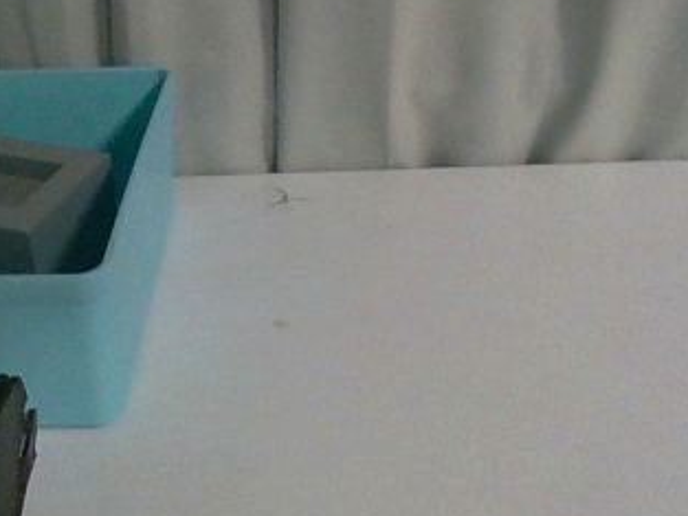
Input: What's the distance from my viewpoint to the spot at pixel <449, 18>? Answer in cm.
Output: 61.2 cm
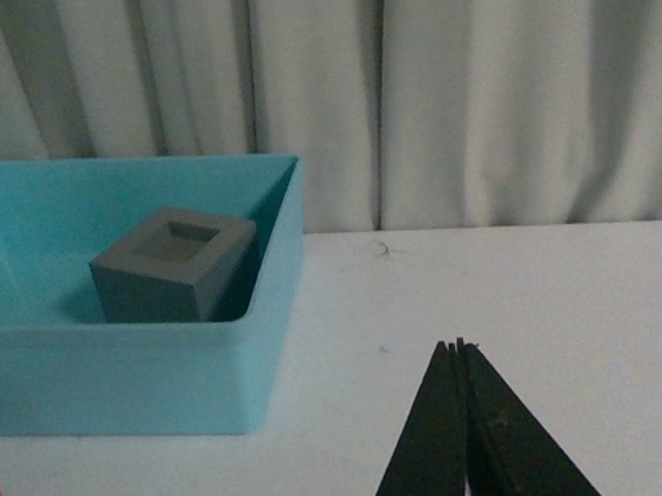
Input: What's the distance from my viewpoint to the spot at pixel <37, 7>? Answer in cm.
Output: 55.0 cm
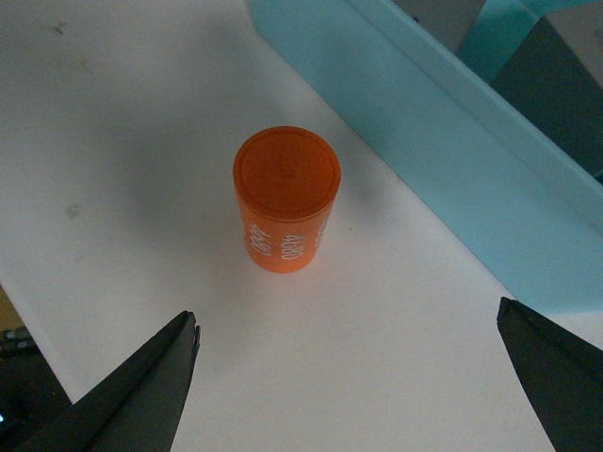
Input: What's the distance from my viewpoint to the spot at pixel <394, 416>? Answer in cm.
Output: 20.3 cm
